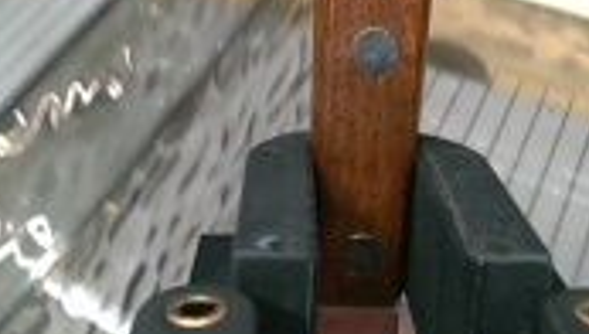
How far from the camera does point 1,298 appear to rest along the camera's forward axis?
8.51 inches

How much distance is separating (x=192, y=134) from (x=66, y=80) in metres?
0.039

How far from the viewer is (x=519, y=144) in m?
0.273

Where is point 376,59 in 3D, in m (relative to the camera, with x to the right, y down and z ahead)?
(0.009, -0.012, 0.084)

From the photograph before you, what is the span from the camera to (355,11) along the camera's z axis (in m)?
0.081

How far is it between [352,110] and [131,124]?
0.564 feet

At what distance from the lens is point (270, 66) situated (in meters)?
0.238

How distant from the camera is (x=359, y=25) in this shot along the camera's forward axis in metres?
0.082

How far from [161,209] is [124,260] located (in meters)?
0.018

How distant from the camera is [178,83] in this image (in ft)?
0.874

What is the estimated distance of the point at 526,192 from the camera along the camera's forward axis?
0.260 meters

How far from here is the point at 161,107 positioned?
262mm

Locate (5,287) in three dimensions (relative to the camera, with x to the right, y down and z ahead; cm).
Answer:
(-8.4, 3.5, 21.5)

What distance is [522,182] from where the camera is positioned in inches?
10.34

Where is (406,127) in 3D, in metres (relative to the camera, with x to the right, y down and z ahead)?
(0.013, -0.005, 0.087)
